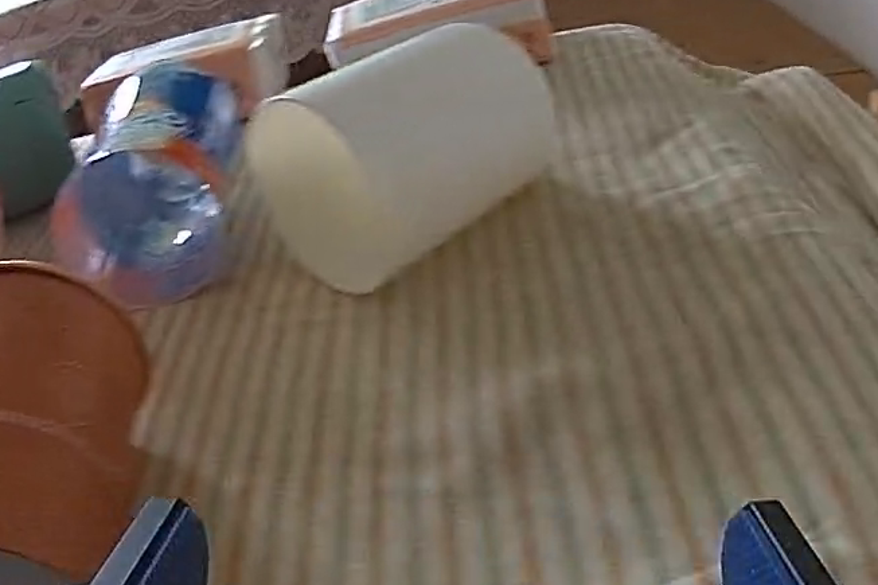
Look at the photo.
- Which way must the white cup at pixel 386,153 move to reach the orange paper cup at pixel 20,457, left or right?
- Left.
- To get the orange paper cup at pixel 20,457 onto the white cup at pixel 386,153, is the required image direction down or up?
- Up.
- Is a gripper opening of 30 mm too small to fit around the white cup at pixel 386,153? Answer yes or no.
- Yes.
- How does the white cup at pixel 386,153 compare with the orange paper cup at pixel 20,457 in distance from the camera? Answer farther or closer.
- Farther.
